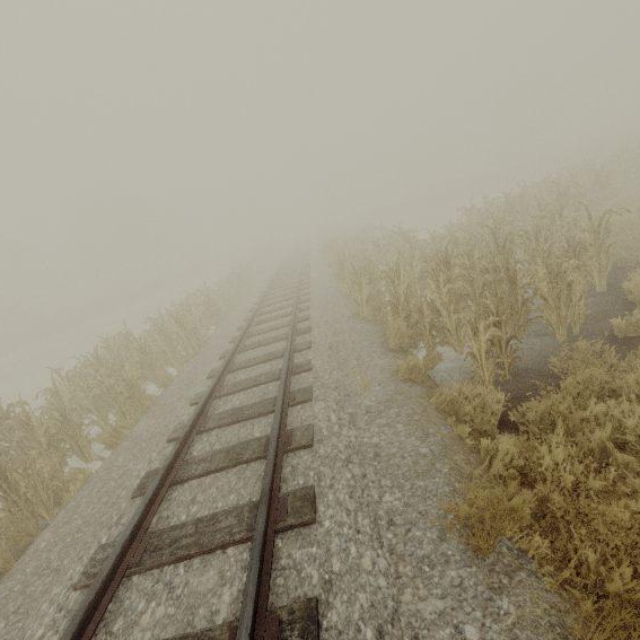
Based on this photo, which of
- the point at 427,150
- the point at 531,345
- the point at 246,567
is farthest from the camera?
the point at 427,150

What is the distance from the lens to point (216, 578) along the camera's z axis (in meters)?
3.17

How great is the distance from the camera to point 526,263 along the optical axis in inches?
374

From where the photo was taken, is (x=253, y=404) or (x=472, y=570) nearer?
(x=472, y=570)

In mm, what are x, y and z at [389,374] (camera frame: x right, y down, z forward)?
(1230, 958, 6265)

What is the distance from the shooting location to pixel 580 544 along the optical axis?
2.56m

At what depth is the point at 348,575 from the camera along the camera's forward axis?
284 cm

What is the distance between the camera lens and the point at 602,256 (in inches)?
306

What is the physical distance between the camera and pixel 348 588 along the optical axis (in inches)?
108

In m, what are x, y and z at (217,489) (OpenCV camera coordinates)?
(-1.25, 2.07, 4.37)

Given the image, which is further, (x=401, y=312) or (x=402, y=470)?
(x=401, y=312)

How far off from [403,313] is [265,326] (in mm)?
4975

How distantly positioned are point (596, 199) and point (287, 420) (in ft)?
56.2

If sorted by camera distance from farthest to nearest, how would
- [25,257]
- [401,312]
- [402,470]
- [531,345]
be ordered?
[25,257] → [401,312] → [531,345] → [402,470]

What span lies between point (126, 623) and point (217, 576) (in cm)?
79

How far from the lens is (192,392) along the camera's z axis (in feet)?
25.7

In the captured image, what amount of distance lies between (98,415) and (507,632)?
944 cm

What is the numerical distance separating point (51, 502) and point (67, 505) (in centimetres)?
95

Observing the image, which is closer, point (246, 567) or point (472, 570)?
point (472, 570)

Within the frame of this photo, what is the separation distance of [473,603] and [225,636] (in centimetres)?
183

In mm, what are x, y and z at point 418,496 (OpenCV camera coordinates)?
(988, 1771, 3538)

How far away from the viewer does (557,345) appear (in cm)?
643

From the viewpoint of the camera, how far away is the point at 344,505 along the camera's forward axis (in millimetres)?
3554
